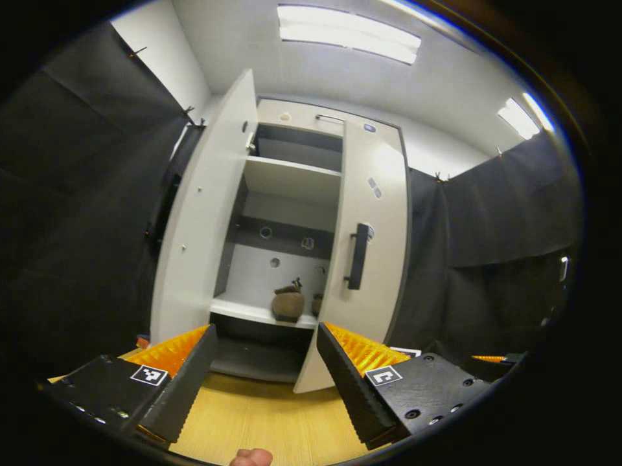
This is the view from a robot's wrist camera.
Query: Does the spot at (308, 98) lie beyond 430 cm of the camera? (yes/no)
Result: no
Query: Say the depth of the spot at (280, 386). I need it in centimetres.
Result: Maybe 49.4 cm.
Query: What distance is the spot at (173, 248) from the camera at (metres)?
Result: About 0.227 m.
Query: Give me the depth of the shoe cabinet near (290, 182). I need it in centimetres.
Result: 65.4 cm, roughly.
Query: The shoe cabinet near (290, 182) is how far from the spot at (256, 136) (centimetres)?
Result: I'd say 23.6 cm.
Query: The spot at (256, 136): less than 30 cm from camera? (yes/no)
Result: no
